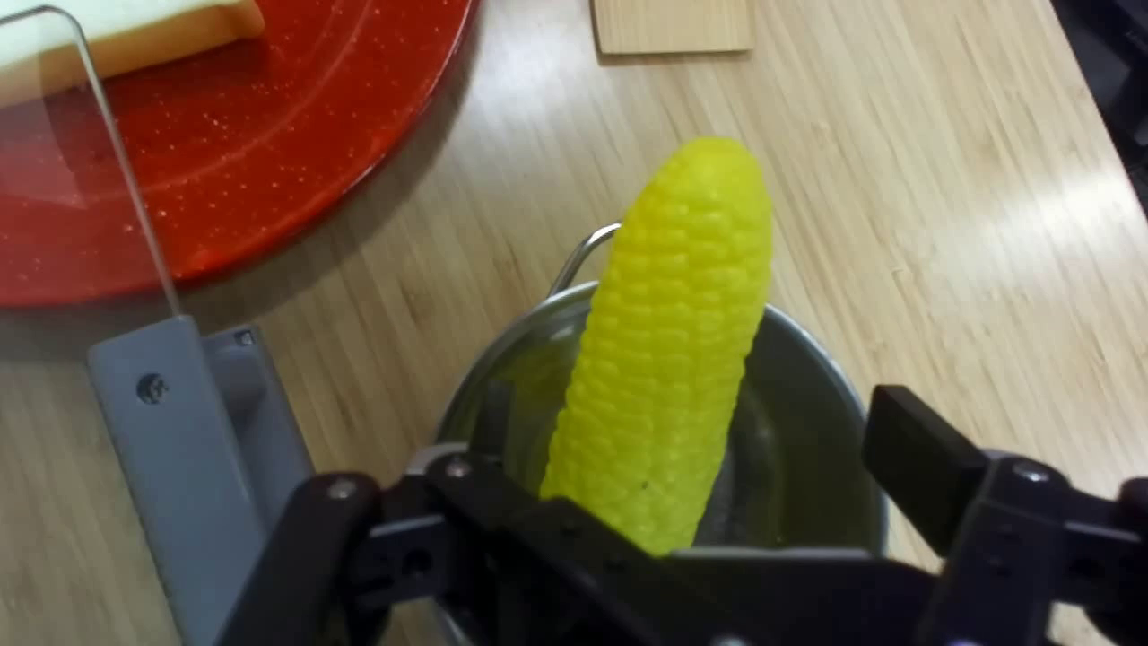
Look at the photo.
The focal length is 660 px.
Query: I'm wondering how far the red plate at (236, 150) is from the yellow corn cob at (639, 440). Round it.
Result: Straight line: 15 cm.
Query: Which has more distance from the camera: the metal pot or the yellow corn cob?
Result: The metal pot, I'd say.
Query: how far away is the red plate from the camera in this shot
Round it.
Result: It's roughly 20 cm from the lens.
